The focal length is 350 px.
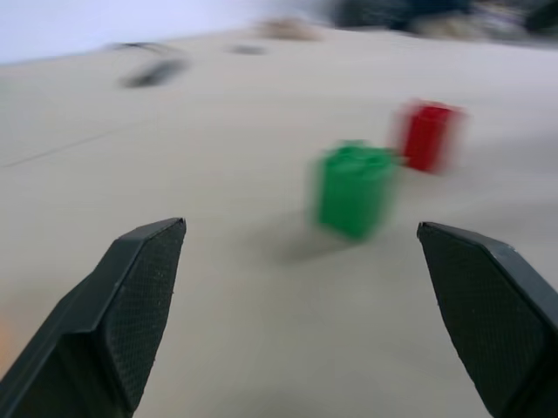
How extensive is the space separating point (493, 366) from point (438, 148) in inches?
8.16

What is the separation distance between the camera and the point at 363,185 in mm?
173

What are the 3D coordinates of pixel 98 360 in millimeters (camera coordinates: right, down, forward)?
(-31, 26, 59)

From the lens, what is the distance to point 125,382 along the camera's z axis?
2.48 inches

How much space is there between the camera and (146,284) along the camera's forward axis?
73mm

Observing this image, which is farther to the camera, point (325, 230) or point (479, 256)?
point (325, 230)

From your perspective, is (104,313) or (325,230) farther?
(325,230)

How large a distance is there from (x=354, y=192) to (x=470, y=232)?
0.306 ft

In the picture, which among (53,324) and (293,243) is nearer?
(53,324)

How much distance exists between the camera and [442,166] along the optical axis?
10.04 inches

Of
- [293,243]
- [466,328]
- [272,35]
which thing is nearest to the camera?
[466,328]

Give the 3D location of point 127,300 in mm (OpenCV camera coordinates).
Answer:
(-29, 17, 65)

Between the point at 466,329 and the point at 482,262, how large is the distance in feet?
0.055

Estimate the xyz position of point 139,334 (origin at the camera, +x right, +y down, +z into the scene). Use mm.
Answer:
(-28, 25, 69)

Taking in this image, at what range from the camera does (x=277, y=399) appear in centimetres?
9.4

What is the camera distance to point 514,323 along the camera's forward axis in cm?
6.3

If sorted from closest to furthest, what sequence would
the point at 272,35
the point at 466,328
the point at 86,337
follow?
the point at 86,337, the point at 466,328, the point at 272,35

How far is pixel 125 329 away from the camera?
0.064 meters

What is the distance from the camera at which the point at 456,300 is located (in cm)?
8.2

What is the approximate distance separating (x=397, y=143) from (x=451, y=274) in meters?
0.203

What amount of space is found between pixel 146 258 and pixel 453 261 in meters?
0.072

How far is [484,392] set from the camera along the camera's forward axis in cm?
7.1
